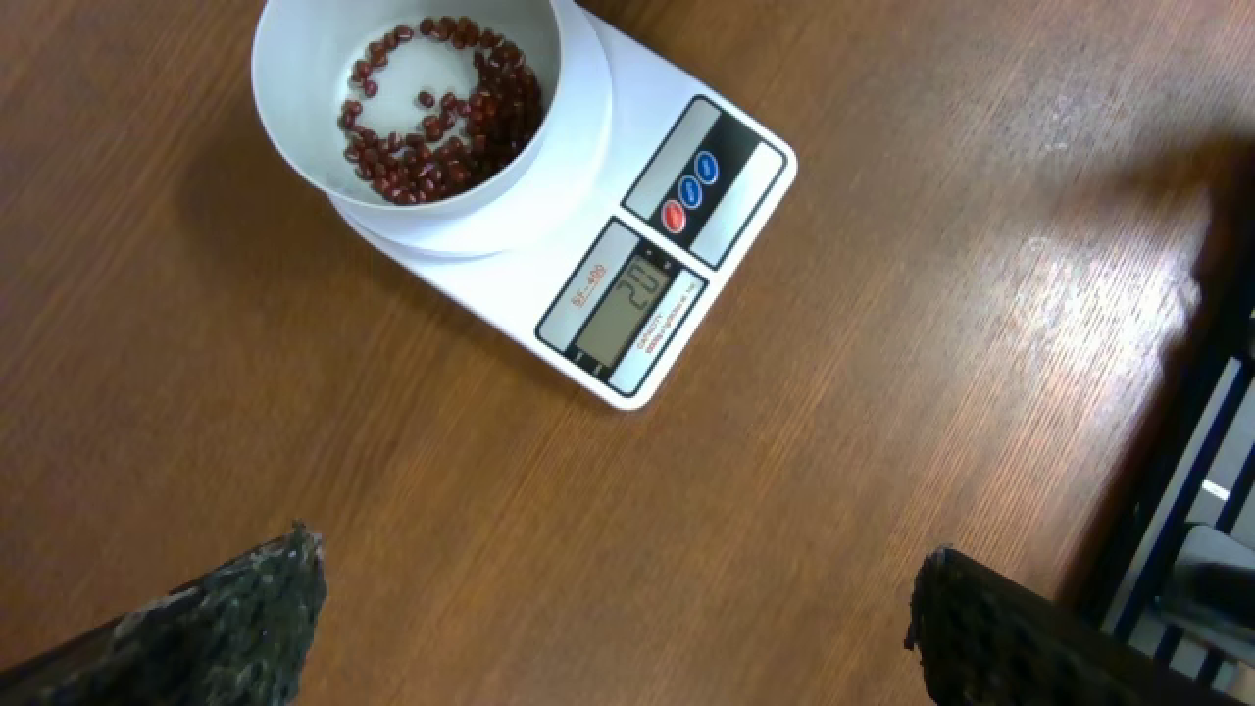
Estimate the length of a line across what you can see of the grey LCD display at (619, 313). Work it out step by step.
Real span ≈ 5.3 cm
Edge pixels: (591, 356), (654, 264)
Span in the image = √((654 − 591)² + (356 − 264)²) = 112 px
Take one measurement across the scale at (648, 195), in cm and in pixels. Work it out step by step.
Real span ≈ 15.2 cm
Edge pixels: (478, 317), (654, 54)
Span in the image = √((654 − 478)² + (317 − 54)²) = 316 px
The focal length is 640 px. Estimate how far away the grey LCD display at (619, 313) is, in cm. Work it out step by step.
Depth = focal length × real span / span in the image = 640 × 5.3 / 112 = 30.3 cm
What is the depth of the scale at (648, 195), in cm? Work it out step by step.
Depth = focal length × real span / span in the image = 640 × 15.2 / 316 = 30.8 cm
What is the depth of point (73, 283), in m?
0.32
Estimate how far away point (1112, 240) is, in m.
0.32
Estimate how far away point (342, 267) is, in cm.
32.1
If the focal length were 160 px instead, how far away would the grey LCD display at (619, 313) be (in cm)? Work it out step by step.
Depth = focal length × real span / span in the image = 160 × 5.3 / 112 = 7.6 cm
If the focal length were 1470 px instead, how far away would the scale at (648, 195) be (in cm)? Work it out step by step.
Depth = focal length × real span / span in the image = 1470 × 15.2 / 316 = 70.7 cm
